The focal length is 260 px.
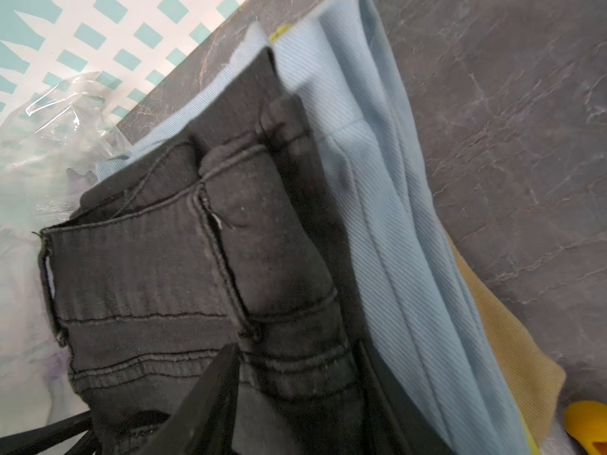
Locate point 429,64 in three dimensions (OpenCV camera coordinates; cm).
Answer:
(10.4, -12.5, 20.9)

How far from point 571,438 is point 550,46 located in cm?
22.6

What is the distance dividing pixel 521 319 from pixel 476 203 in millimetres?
75

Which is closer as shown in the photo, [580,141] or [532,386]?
[532,386]

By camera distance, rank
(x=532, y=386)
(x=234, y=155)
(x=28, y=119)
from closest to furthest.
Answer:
(x=234, y=155) < (x=532, y=386) < (x=28, y=119)

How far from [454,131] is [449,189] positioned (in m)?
0.042

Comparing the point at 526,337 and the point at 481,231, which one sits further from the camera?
the point at 481,231

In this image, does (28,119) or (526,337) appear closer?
(526,337)

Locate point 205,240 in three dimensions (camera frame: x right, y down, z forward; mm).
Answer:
(-40, 5, 103)

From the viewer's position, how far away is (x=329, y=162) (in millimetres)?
97

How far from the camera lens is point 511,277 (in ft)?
0.566

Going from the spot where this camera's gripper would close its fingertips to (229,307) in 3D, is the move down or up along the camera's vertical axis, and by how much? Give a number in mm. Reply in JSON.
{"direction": "up", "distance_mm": 19}

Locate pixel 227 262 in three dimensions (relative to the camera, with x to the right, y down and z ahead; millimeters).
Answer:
(-30, 13, 100)

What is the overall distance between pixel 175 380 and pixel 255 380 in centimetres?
6.1

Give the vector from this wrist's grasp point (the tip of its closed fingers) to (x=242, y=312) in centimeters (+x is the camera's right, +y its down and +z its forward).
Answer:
(-2.2, -1.8, 0.1)

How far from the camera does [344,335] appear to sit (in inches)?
3.45

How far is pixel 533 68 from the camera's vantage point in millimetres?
176

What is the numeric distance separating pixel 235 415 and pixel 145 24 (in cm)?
47.7

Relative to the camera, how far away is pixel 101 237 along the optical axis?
141mm

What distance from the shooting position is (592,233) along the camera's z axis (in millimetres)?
156

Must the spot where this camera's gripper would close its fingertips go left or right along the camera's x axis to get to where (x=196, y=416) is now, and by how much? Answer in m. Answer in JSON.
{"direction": "left", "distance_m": 0.025}

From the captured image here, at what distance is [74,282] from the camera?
148 mm

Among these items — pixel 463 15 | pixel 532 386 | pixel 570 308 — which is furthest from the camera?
pixel 463 15

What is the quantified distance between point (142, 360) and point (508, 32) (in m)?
0.313

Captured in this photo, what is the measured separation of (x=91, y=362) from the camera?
151mm

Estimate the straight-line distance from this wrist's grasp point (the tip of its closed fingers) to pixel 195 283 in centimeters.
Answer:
5.6

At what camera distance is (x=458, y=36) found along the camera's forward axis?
0.656 ft
